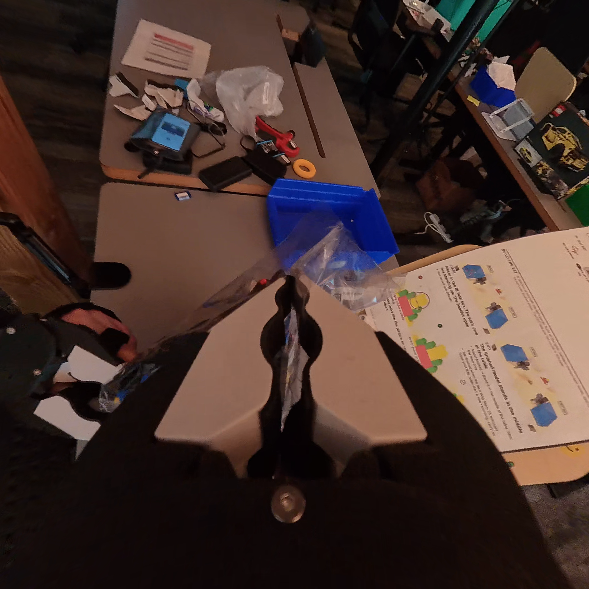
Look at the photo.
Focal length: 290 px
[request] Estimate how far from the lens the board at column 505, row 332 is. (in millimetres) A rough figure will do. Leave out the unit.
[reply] 414
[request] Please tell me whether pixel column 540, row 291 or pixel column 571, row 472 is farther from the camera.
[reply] pixel column 540, row 291
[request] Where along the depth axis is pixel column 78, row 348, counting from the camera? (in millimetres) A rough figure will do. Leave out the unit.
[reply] 247
